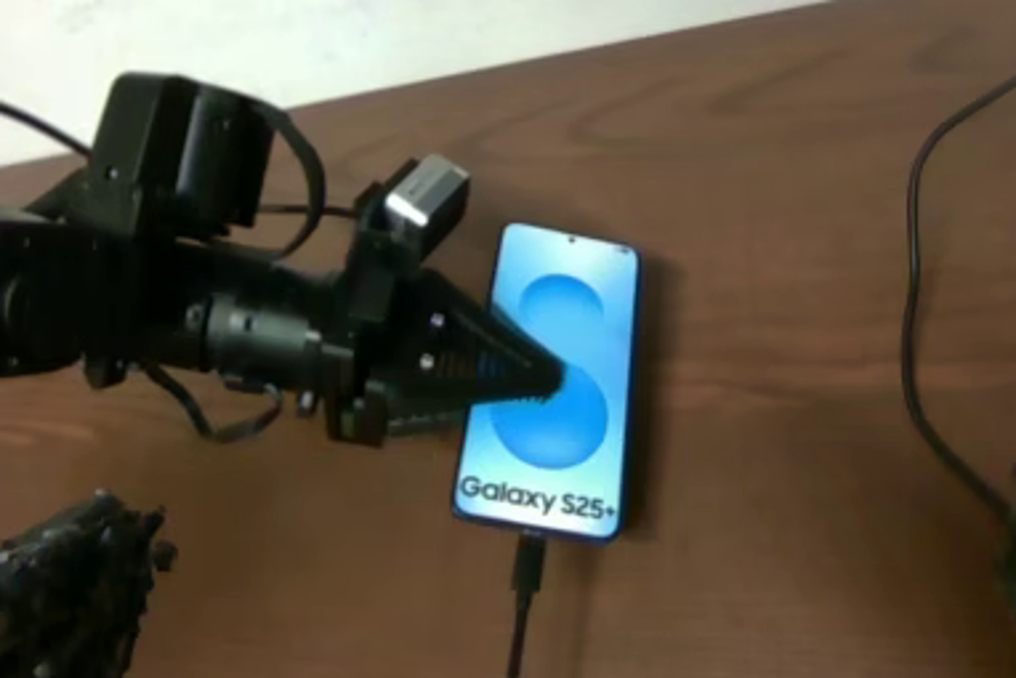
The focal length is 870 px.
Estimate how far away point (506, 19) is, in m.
0.681
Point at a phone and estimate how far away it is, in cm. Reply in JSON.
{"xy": [541, 474], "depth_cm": 38.2}
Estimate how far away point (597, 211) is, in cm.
56.0
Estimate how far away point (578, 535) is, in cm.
37.3
